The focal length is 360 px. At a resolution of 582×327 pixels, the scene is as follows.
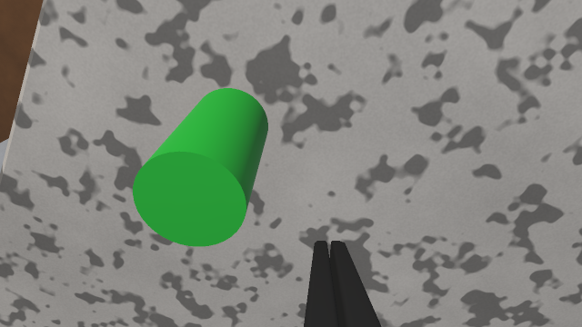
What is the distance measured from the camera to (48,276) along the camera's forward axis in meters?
0.135

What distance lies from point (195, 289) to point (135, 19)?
0.313 ft

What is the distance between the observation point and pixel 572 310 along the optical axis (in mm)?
131

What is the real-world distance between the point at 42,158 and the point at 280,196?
0.075 m

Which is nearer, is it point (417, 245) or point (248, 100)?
point (248, 100)

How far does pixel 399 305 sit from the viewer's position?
13.4cm

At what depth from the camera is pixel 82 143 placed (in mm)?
108

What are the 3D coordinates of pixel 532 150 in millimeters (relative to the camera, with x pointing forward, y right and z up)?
(102, 69, 4)

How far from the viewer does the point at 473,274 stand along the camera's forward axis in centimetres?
12.5

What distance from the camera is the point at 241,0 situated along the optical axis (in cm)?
8.7

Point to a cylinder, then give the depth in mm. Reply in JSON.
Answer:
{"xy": [204, 171], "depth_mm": 64}

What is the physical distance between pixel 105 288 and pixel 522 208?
150mm

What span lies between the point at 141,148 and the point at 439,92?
87 mm

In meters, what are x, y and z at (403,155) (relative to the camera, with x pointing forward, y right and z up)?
(0.105, 0.033, 0.002)

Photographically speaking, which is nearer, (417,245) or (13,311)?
(417,245)

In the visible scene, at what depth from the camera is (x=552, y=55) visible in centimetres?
9.0

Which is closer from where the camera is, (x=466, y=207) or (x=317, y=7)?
(x=317, y=7)

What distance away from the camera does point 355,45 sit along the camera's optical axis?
9.1 cm
